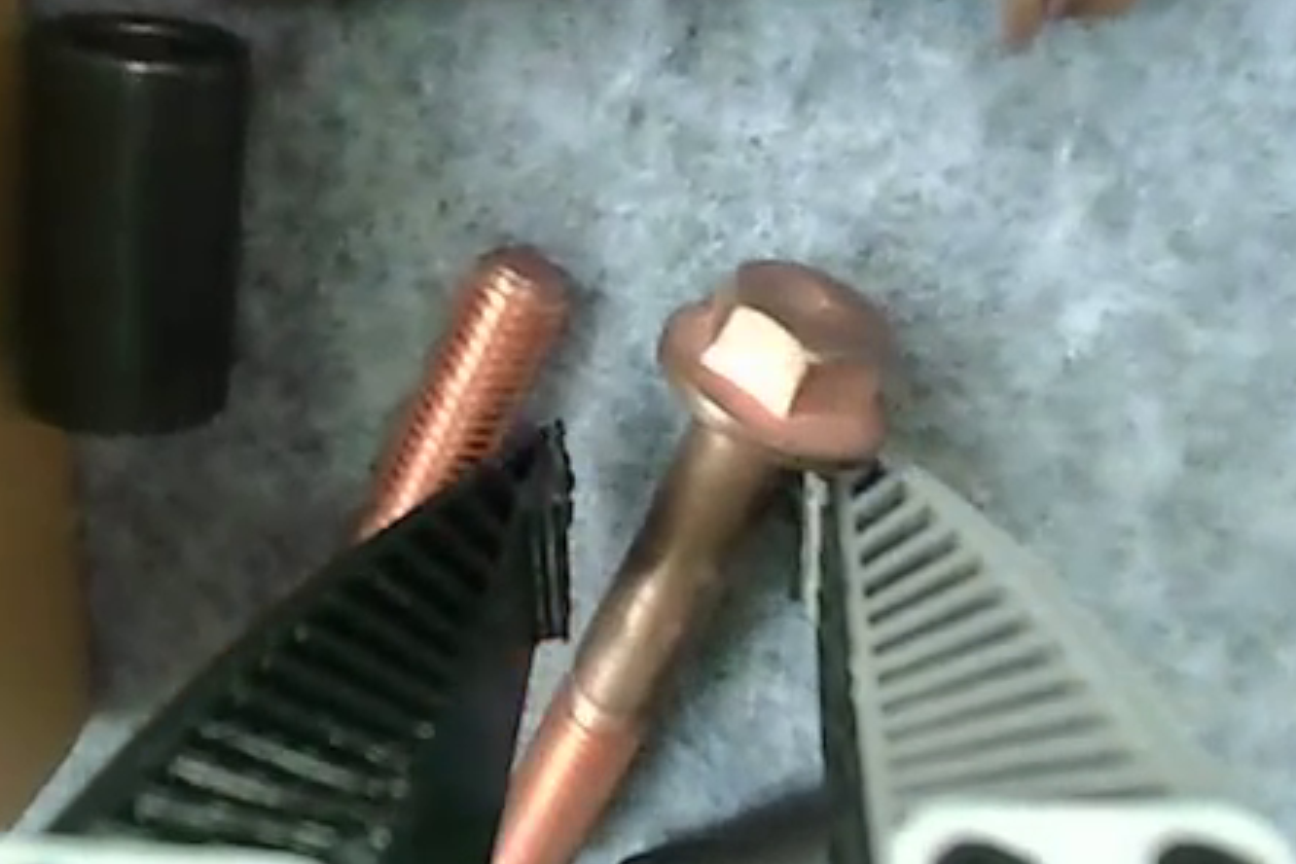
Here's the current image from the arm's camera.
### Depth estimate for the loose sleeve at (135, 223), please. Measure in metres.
~0.111 m

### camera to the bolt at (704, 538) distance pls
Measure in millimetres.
~120 mm

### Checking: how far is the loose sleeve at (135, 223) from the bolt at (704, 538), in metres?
~0.057 m

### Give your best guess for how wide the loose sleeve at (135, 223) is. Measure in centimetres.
~1.9 cm

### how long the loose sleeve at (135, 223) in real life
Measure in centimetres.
~3.7 cm

